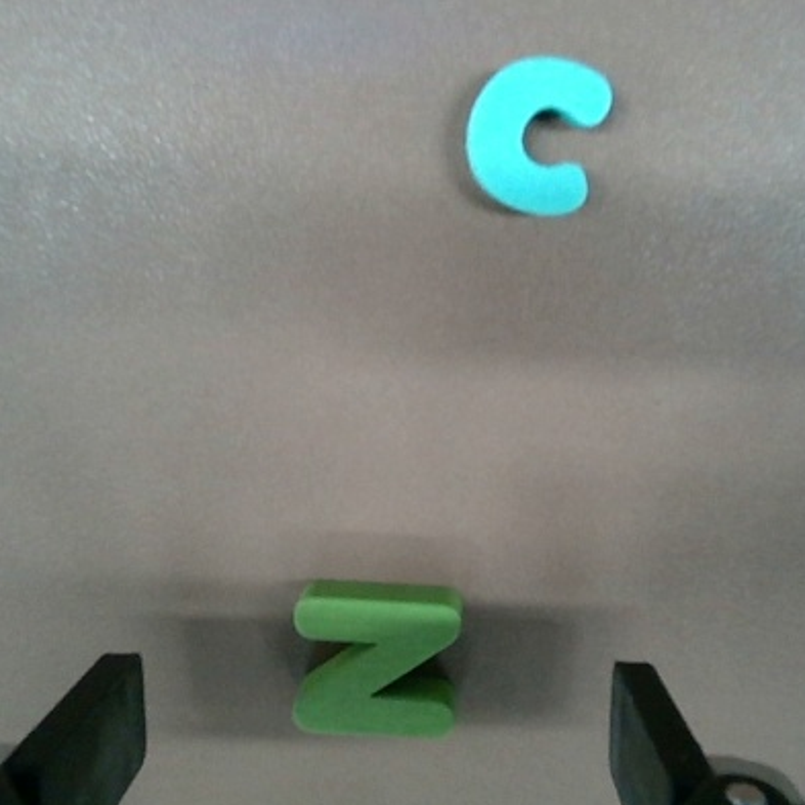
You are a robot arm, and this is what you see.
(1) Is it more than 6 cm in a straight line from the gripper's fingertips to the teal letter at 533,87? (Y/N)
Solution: Y.
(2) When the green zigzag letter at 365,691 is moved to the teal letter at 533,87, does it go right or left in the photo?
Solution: Right.
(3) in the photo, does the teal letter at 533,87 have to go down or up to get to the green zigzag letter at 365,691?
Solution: Down.
